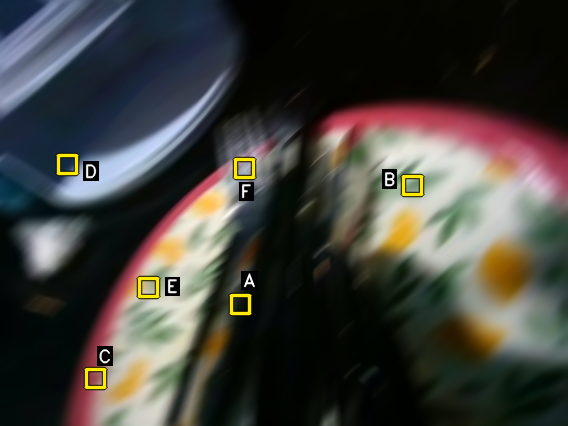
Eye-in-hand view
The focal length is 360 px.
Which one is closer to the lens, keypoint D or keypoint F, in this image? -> keypoint F
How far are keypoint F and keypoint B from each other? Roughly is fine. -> 0.08 m
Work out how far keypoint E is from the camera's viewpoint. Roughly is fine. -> 0.18 m
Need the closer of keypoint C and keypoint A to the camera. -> keypoint A
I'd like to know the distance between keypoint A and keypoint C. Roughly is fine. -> 0.11 m
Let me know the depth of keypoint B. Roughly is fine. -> 0.14 m
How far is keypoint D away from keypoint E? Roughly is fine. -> 0.21 m
